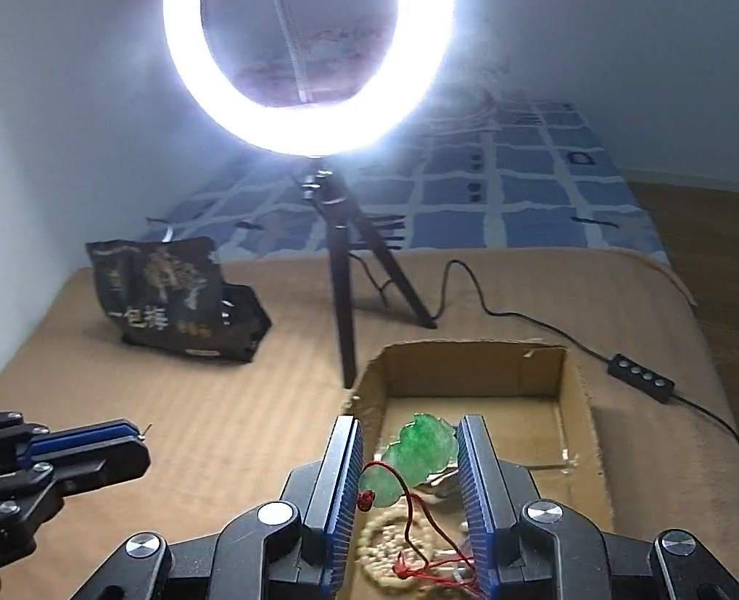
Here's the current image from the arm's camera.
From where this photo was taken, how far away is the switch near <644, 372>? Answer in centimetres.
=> 35.1 centimetres
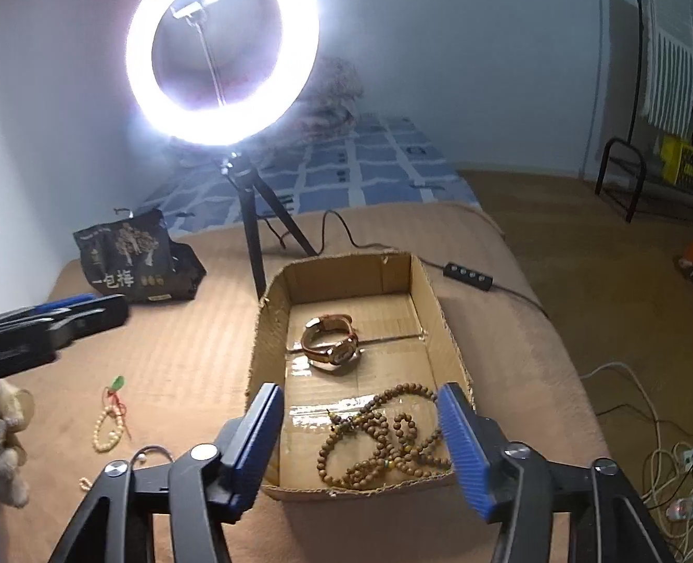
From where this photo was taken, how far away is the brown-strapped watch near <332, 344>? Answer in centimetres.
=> 34.3 centimetres
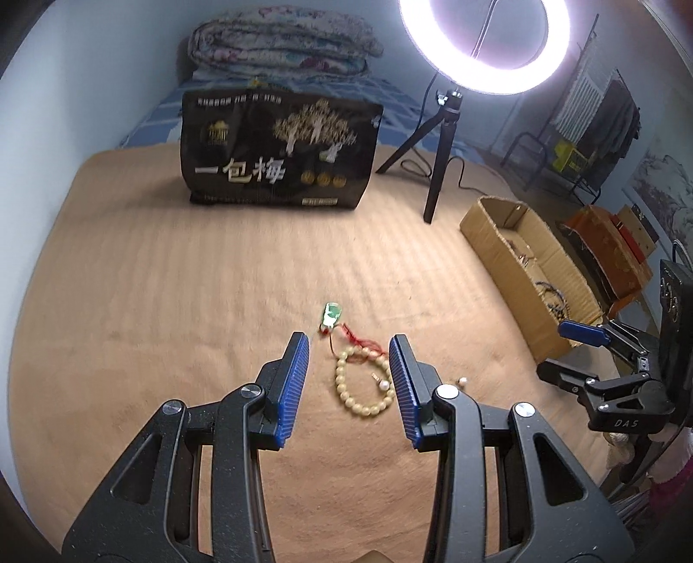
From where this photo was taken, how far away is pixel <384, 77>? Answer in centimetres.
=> 126.6 centimetres
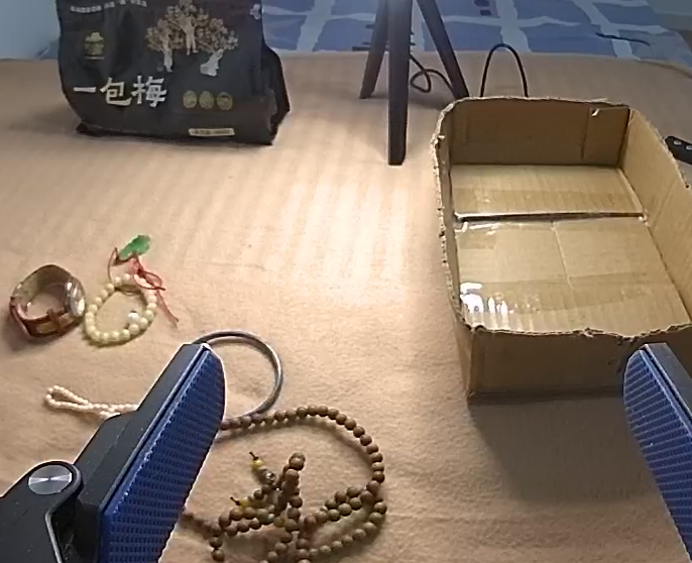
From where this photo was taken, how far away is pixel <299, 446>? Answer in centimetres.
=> 33.7 centimetres
